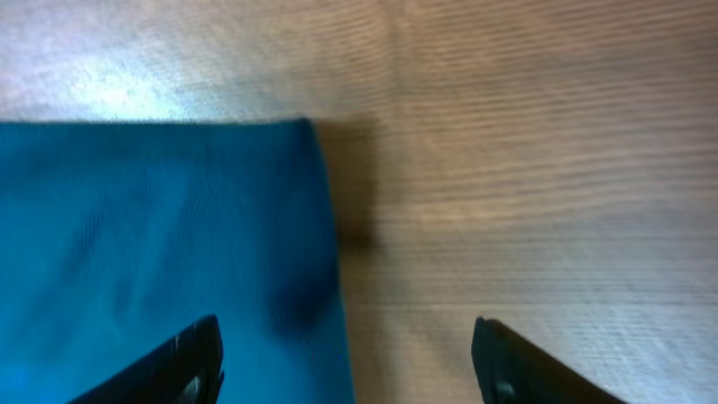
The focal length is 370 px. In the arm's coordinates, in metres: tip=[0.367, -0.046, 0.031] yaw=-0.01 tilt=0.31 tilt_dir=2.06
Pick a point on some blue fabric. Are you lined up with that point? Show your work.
Blue fabric: at (168, 225)
Spot straight below the gripper: (372, 276)
Error right in the picture ≈ -0.083 m
Error up in the picture ≈ 0.015 m
Picture right, in the arm's axes = (cos(yaw), sin(yaw)) = (cos(-0.01), sin(-0.01)) = (1.000, -0.010)
Picture up, in the arm's axes = (-sin(yaw), cos(yaw)) = (0.010, 1.000)
Move = error right × picture right + error up × picture up = -0.083 × (1.000, -0.010) + 0.015 × (0.010, 1.000) = (-0.083, 0.016) m
Target = tip + move = (0.367, -0.046) + (-0.083, 0.016) = (0.284, -0.030) m
Distance to move = √((-0.083)² + 0.016²) = 0.085 m
Lined up (within 0.02 m)? 0.085 ≥ 0.02, so no
